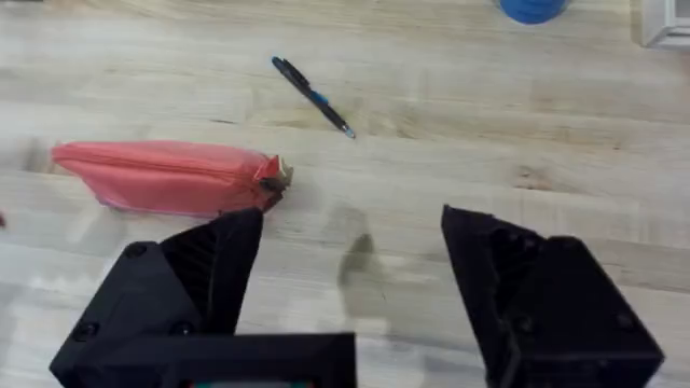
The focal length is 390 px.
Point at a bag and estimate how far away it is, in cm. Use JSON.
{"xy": [162, 176], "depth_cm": 39.3}
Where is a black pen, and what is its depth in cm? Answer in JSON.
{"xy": [313, 97], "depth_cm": 47.6}
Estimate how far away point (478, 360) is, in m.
0.41
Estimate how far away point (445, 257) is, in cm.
42.9
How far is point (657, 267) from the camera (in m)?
0.41
